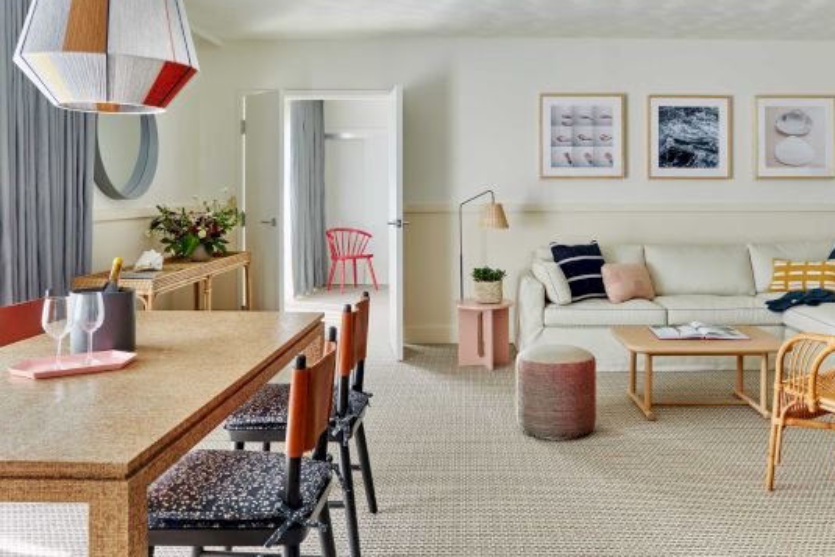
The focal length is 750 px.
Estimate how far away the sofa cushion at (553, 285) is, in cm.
524.2
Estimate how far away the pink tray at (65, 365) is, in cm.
191.1
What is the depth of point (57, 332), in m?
1.94
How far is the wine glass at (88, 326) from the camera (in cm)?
194.8
